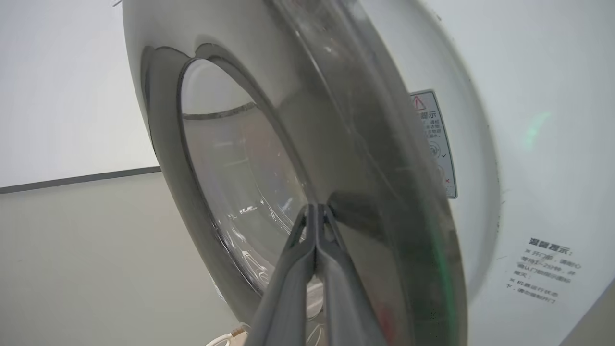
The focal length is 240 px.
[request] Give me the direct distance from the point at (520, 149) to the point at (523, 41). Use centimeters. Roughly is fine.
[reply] 7
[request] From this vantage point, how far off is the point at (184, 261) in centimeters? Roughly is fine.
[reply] 86
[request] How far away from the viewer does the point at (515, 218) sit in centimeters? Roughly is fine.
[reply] 17
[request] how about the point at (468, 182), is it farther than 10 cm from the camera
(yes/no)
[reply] yes
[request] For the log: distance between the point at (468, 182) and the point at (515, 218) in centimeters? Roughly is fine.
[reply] 4
